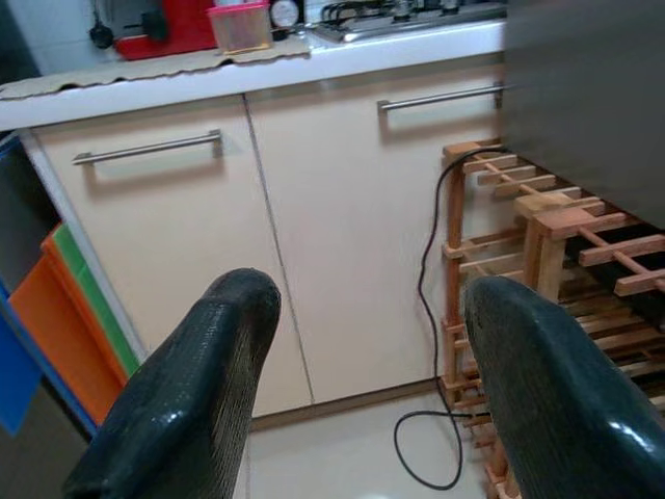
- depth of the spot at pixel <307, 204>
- 68.5 centimetres.
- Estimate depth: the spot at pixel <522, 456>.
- 7.5 centimetres.
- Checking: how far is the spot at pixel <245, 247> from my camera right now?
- 70.7 centimetres.
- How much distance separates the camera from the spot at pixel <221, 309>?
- 7.4 centimetres.
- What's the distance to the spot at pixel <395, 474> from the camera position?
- 88.9 centimetres.
